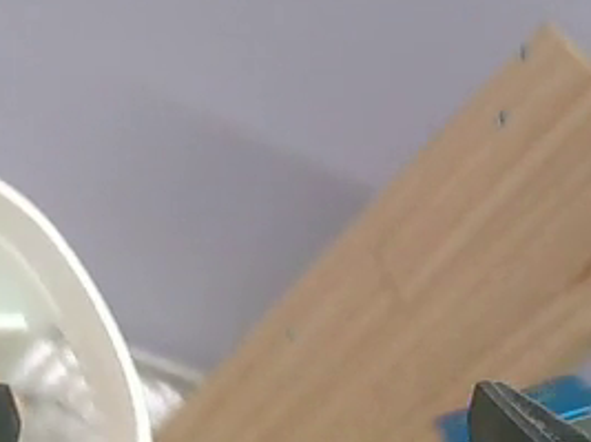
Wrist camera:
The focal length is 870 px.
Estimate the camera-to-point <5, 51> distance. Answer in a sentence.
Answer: Point <5, 51> sits about 0.656 m away.
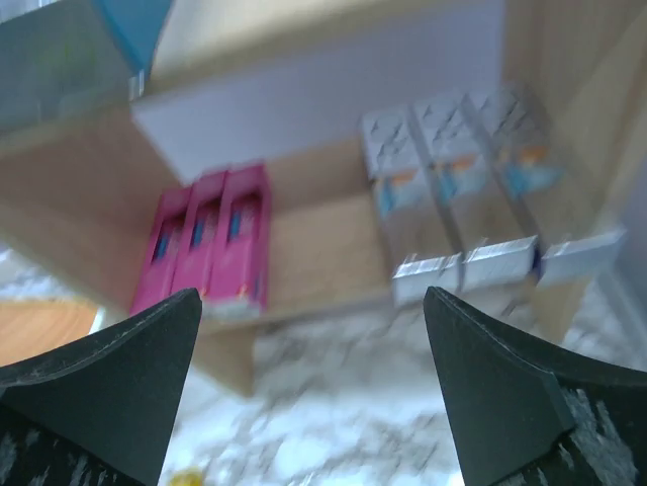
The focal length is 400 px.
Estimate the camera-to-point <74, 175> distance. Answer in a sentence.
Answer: Point <74, 175> sits about 0.313 m away.
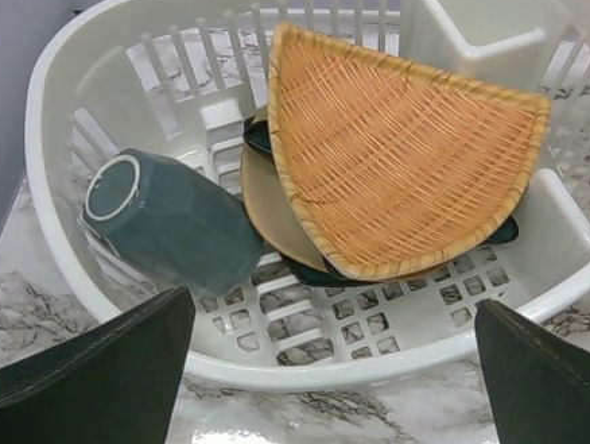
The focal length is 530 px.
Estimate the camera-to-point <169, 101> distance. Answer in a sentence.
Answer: Point <169, 101> sits about 0.477 m away.
